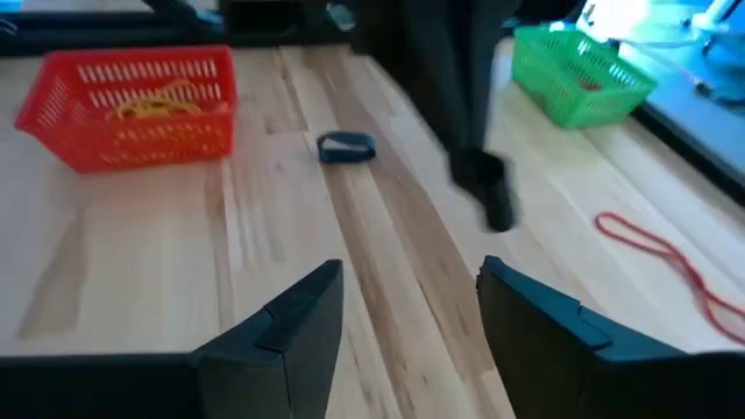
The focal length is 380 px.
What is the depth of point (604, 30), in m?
2.910
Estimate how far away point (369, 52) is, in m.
0.180
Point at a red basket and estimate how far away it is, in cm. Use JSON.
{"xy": [91, 82], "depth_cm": 34.7}
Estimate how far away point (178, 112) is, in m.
0.375
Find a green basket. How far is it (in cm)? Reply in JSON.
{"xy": [594, 97], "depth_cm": 40.5}
